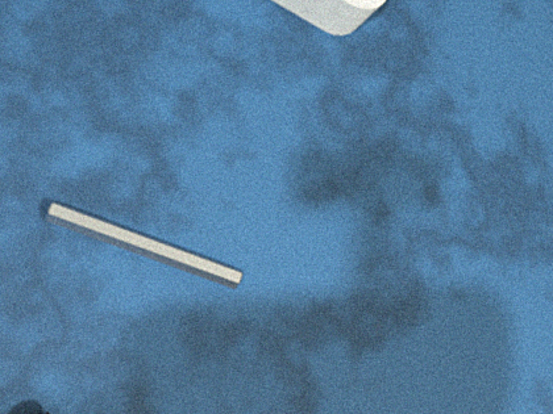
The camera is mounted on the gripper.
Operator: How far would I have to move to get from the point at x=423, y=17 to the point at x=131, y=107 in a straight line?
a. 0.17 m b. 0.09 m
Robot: a. 0.17 m
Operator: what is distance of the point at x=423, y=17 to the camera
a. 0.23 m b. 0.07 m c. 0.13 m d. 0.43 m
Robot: d. 0.43 m
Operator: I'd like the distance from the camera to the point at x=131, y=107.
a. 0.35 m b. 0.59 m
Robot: a. 0.35 m
